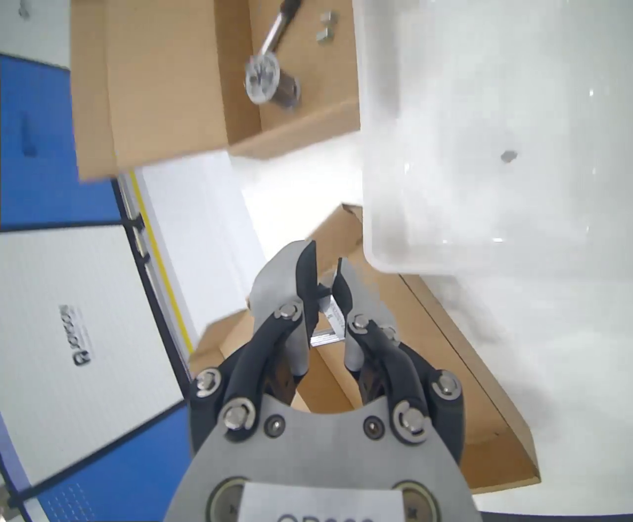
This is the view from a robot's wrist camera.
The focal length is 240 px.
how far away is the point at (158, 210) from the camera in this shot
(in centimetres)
That's 165.8 centimetres.
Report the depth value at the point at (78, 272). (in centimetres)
143.6 centimetres from the camera.
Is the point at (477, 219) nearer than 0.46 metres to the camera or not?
Yes.
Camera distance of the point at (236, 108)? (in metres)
Estimated at 0.314 metres.
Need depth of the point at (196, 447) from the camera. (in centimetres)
Around 6.0 centimetres.
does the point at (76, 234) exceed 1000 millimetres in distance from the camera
Yes.
